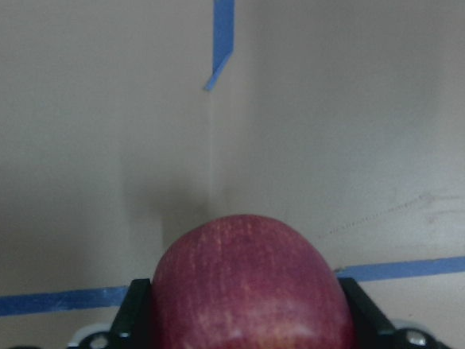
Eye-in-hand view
sensor-to-red apple distance (inches) = 4.7
left-right and up-down from the gripper's centerline to the red apple (inches) = left by 0.1, up by 0.9
